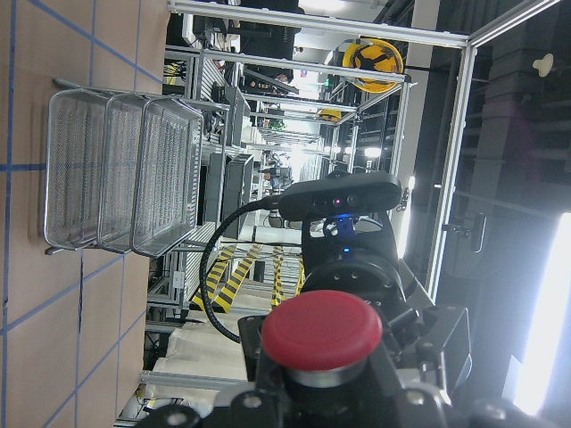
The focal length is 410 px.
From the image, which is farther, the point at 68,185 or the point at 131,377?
the point at 131,377

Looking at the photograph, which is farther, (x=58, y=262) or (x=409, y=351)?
(x=58, y=262)

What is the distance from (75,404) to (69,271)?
0.308 m

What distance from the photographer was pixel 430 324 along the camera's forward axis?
0.772 ft

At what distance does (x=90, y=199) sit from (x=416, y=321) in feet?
2.381

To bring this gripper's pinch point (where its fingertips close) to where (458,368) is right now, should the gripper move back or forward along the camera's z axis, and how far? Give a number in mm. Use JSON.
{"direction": "forward", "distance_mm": 56}

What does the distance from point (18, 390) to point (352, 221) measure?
658 millimetres

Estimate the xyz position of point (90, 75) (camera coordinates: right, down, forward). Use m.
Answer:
(-0.376, -0.268, 0.787)

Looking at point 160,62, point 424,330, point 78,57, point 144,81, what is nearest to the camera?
point 424,330

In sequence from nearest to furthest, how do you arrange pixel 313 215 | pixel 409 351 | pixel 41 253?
pixel 409 351
pixel 313 215
pixel 41 253

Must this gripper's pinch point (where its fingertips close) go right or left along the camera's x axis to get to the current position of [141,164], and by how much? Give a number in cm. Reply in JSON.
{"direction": "left", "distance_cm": 24.1}

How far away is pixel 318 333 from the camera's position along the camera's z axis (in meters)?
0.126

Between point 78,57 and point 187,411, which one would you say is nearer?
point 187,411

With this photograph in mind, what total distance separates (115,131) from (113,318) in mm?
549

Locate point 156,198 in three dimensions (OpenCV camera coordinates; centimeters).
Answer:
(-24.7, -3.3, 77.7)

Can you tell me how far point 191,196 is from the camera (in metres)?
1.042

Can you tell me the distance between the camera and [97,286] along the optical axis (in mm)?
932

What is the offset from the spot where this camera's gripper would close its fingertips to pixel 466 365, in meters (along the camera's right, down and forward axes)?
(0.094, 0.032, 0.086)

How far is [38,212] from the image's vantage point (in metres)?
0.662

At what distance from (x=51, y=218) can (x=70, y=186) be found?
0.076 m

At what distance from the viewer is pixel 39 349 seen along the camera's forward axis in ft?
2.330

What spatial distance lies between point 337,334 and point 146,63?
3.686ft

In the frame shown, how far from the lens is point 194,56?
1855 mm

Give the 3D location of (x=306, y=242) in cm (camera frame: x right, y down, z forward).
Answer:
(1.4, 1.9, 30.2)

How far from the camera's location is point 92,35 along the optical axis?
773mm

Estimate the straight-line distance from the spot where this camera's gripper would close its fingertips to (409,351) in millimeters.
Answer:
64

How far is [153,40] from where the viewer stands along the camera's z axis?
3.681ft
